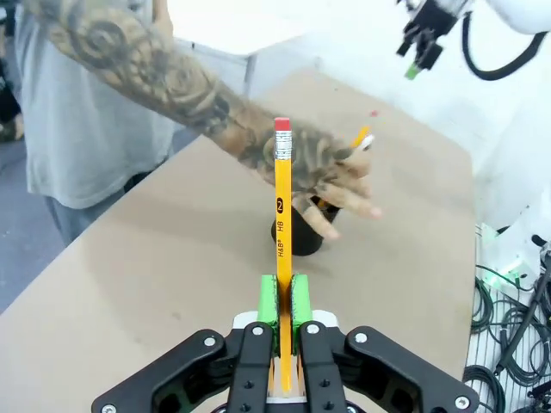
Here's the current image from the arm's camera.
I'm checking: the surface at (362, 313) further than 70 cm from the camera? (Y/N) N
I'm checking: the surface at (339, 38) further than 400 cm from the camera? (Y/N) N
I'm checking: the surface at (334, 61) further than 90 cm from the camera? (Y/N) Y
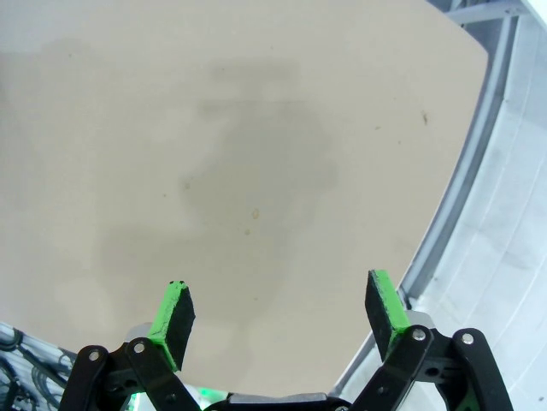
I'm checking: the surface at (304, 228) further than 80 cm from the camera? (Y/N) N
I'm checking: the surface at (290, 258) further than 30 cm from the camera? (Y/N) Y
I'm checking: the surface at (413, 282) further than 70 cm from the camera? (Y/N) Y
